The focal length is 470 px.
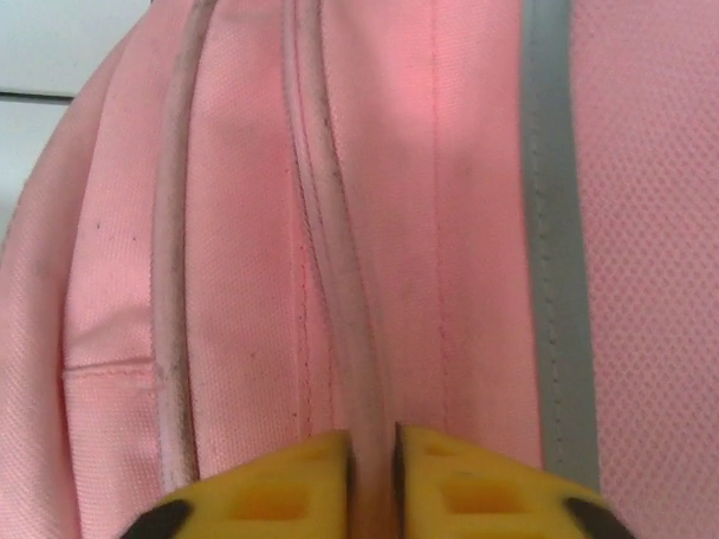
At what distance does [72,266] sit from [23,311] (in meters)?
0.014

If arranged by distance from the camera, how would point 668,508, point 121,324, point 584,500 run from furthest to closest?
1. point 121,324
2. point 668,508
3. point 584,500

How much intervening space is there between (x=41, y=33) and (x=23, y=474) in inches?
7.43

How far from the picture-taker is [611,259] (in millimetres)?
87

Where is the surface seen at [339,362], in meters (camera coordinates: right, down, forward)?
(-0.004, 0.018, 0.088)

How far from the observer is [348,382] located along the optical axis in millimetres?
86

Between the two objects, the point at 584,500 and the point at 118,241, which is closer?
the point at 584,500

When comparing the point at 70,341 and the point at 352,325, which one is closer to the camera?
the point at 352,325

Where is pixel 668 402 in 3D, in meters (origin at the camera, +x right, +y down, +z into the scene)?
(0.057, 0.024, 0.084)

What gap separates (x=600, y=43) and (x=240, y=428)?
0.342ft

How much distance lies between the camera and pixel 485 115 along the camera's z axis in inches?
3.90

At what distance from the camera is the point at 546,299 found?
0.295 feet

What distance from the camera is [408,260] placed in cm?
9.8

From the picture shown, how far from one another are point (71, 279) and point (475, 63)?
0.348 feet

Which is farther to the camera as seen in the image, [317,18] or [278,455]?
[317,18]

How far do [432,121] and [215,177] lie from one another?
0.159 feet

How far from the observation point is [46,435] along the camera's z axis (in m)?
0.102

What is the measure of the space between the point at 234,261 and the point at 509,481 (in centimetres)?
6.4

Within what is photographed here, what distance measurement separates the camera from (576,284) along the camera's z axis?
88mm

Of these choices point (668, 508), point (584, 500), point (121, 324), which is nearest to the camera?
point (584, 500)

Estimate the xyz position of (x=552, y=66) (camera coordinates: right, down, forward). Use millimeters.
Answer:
(39, -41, 95)

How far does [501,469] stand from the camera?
0.070 m

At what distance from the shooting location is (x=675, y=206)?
3.42 inches
